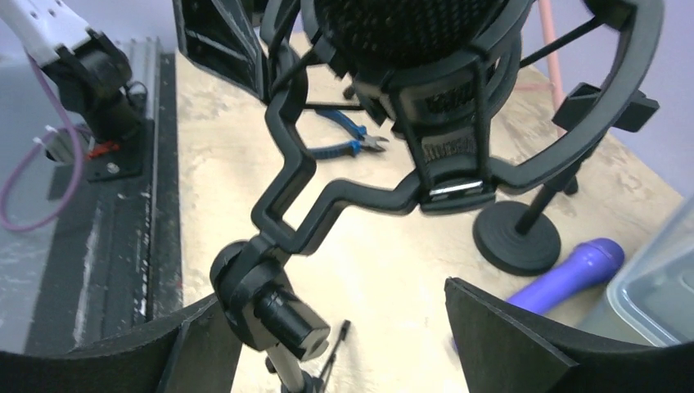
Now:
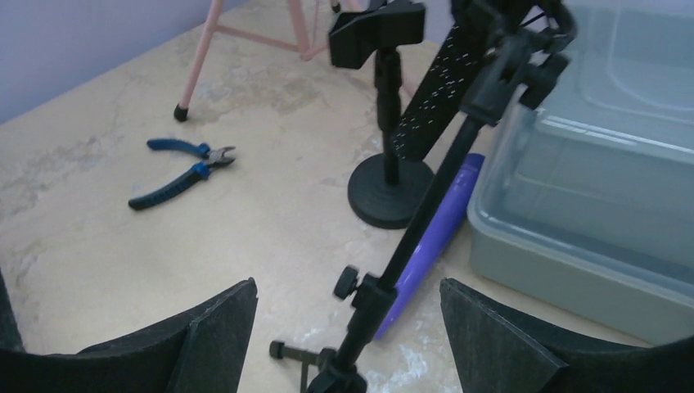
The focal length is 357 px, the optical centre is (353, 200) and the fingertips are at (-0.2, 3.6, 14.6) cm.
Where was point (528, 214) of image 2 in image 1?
[667, 318]
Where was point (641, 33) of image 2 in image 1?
out of view
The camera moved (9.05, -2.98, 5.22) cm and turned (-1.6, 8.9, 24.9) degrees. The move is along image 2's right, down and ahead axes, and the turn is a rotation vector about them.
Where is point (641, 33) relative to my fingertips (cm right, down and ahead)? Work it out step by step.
In image 1: out of view, so can't triangulate
Depth: about 23.2 cm
Right of the camera: about 19.0 cm
Down from the camera: about -11.1 cm
From the fingertips = (right, down, depth) - fingertips = (19.0, -11.1, 23.2) - (-0.2, 3.6, 14.6) = (19.2, -14.7, 8.6) cm
Is that point where the fingertips would close? no
